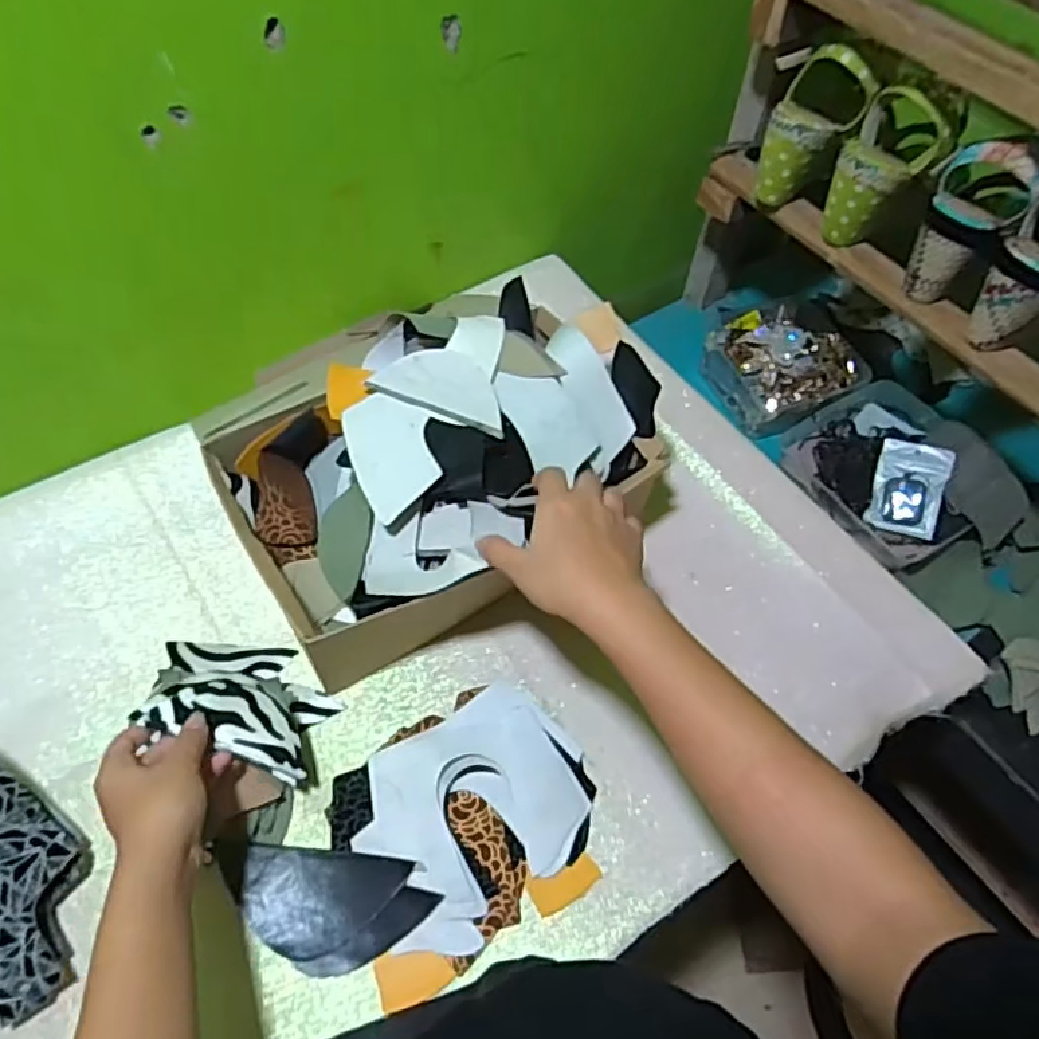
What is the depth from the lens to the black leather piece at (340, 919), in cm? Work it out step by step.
Opposite edges: (240, 879), (441, 900)
Real span across the line of sight ≈ 13.9 cm
Apparent span = √((441 − 240)² + (900 − 879)²) = 202 px
Focal length ≈ 750 px
Depth = focal length × real span ÷ apparent span = 750 × 13.9 ÷ 202 = 51.6 cm
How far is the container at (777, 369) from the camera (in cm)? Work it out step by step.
Opposite edges: (718, 396), (836, 326)
Real span across the line of sight ≈ 17.2 cm
Apparent span = √((836 − 718)² + (396 − 326)²) = 137 px
Depth = focal length × real span ÷ apparent span = 750 × 17.2 ÷ 137 = 94.2 cm
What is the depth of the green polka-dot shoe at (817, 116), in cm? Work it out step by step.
Opposite edges: (855, 49), (757, 205)
Real span across the line of sight ≈ 17.9 cm
Apparent span = √((855 − 757)² + (205 − 49)²) = 184 px
Depth = focal length × real span ÷ apparent span = 750 × 17.9 ÷ 184 = 73.0 cm
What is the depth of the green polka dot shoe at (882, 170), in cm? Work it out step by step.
Opposite edges: (939, 108), (821, 234)
Real span across the line of sight ≈ 16.1 cm
Apparent span = √((939 − 821)² + (234 − 108)²) = 173 px
Depth = focal length × real span ÷ apparent span = 750 × 16.1 ÷ 173 = 69.8 cm
